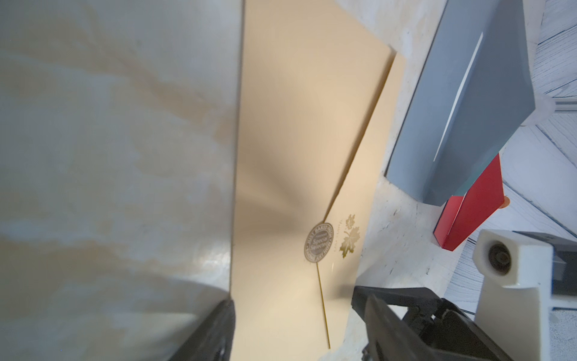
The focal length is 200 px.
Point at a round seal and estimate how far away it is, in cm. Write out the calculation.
Pixel: (319, 239)
Endpoints: (312, 262), (325, 223)
Span in the image = √((325 − 312)² + (262 − 223)²) = 41 px
True span ≈ 2.3 cm
Depth = focal length × true span / span in the image = 200 × 2.3 / 41 = 11.2 cm
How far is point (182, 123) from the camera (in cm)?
6.0
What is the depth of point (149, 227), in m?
0.062
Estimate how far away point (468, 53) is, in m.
0.188
